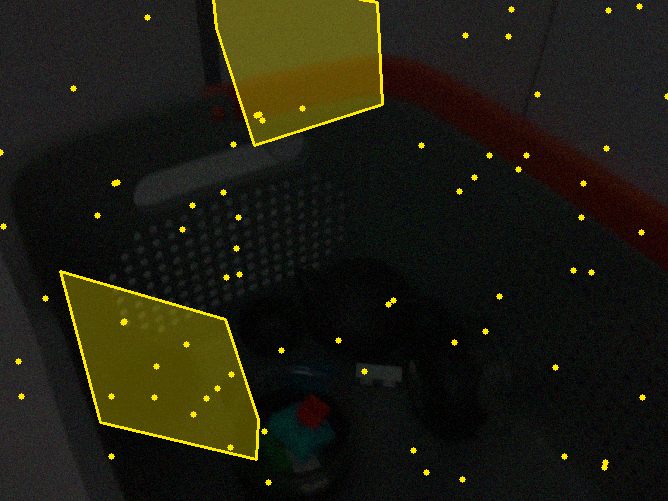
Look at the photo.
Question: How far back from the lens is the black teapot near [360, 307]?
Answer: 0.416 meters

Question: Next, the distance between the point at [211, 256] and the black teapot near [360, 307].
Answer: 0.103 meters

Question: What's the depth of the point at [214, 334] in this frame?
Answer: 0.461 meters

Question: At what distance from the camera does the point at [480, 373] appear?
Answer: 0.365 meters

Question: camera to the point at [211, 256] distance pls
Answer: 0.410 meters

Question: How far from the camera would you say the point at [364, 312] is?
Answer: 0.415 meters

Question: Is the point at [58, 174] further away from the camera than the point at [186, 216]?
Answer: no

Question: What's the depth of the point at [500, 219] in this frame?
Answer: 0.373 meters

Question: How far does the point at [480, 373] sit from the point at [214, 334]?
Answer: 0.198 meters

